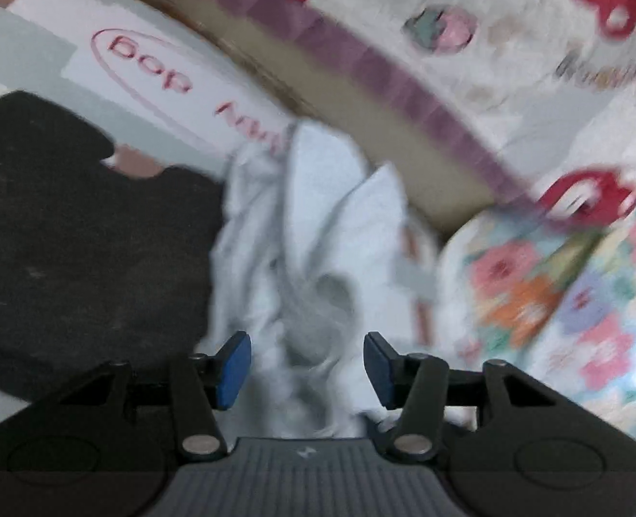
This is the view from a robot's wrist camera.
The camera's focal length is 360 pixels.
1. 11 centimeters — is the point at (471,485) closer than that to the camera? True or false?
True.
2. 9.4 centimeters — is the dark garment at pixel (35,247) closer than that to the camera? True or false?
False.
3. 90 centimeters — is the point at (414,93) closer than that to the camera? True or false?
True.
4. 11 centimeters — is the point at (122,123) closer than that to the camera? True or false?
False.
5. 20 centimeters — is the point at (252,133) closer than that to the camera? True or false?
False.
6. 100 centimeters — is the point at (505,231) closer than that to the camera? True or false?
True.
